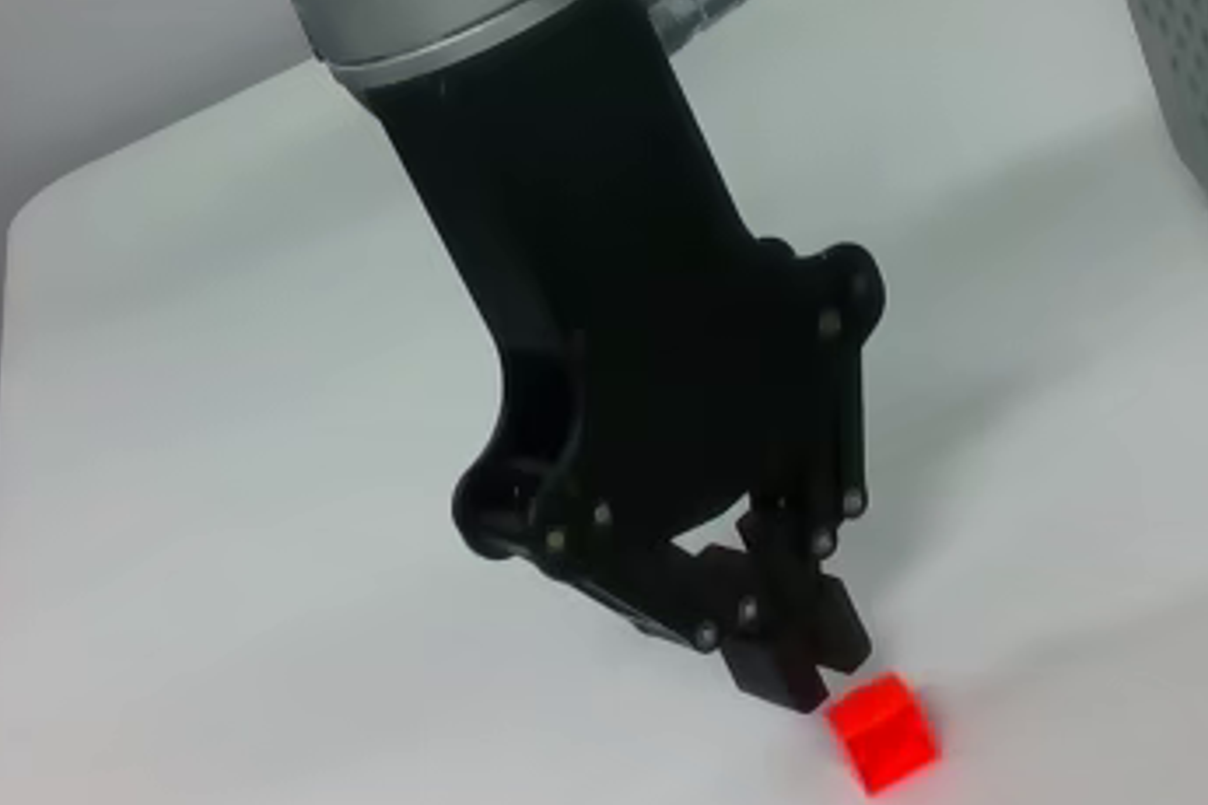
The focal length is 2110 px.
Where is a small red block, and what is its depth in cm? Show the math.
Position in the image: (880, 726)
Edges: (860, 686), (908, 776)
Apparent span = √((908 - 860)² + (776 - 686)²) = 102 px
Physical span ≈ 1.8 cm
Distance from the camera = focal length · physical span / apparent span = 2110 · 1.8 / 102 = 37.2 cm
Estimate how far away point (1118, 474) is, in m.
0.45
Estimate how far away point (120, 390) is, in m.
0.66
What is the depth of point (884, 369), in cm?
50.9
